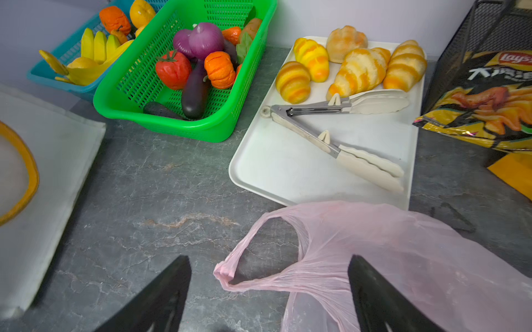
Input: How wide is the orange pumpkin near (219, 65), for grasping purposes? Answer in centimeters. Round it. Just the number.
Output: 5
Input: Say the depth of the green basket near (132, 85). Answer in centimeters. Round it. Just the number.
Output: 38
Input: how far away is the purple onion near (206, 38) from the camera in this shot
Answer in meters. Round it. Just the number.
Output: 0.38
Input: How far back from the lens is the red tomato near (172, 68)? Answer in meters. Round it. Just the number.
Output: 0.39
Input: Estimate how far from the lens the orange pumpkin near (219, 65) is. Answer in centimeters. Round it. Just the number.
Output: 37
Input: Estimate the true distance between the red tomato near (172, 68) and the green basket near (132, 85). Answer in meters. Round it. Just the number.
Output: 0.09
